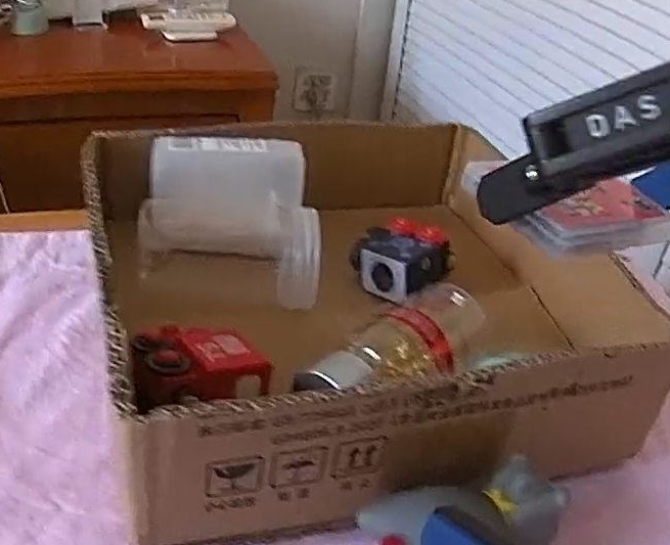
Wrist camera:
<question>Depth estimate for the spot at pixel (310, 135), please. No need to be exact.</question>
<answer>473 mm.</answer>
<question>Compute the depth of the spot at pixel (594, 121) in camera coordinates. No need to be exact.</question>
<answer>190 mm.</answer>
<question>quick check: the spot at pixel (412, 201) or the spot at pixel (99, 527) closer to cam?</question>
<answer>The spot at pixel (99, 527).</answer>
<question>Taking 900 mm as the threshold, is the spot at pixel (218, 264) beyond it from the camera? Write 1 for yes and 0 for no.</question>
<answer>0</answer>
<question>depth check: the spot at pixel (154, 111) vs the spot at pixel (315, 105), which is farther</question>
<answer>The spot at pixel (315, 105).</answer>
